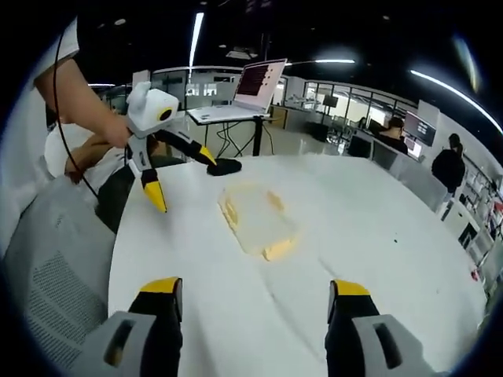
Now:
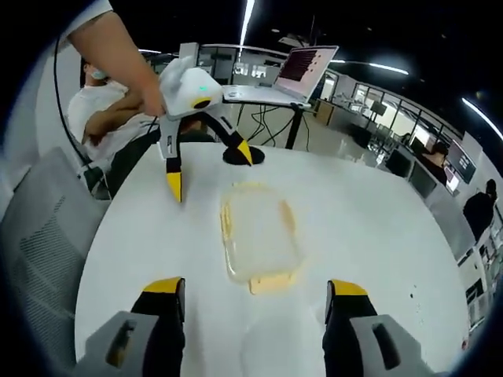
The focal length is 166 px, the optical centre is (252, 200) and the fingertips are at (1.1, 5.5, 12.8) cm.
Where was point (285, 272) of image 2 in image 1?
[286, 239]
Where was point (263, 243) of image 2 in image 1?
[263, 224]
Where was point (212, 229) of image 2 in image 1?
[221, 224]
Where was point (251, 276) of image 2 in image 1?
[263, 248]
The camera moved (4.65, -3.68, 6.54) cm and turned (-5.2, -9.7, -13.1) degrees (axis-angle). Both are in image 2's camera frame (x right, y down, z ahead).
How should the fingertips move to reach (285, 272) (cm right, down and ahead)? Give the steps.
In image 1: (286, 239)
Lens distortion: too large to triangulate
Depth by eye ≈ 20.9 cm
Right of the camera ≈ 4.5 cm
Down from the camera ≈ 9.8 cm
Offset = (right, down, depth) - fingertips = (4.5, 9.8, 20.9) - (1.1, 5.5, 12.8) = (3.4, 4.3, 8.1) cm
Between the fingers? no
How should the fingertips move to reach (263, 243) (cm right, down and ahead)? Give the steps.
In image 1: (263, 224)
Lens distortion: small
With the camera's turn undone = (263, 224) rotated by (5.2, 9.7, 13.1) degrees = (287, 214)
Shift in y = 214 - 243 = -29 px
Pixels from centre = 214 - 200 = 14 px
Depth = (focal length * move down - pixels from centre * move ahead) / shift = (166 * (-3.68) - 14 * 6.54) / (-29) = (-610.88 - 91.56) / (-29) = -702.44 / (-29) = 24.2 cm
Right of the camera = (x - centre x) * depth / focal length = (263 - 252) * 24.2 / 166 = 1.6 cm
Down from the camera = (y - centre y) * depth / focal length = (243 - 200) * 24.2 / 166 = 6.3 cm
Offset = (right, down, depth) - fingertips = (1.6, 6.3, 24.2) - (1.1, 5.5, 12.8) = (0.5, 0.8, 11.4) cm
Between the fingers? no
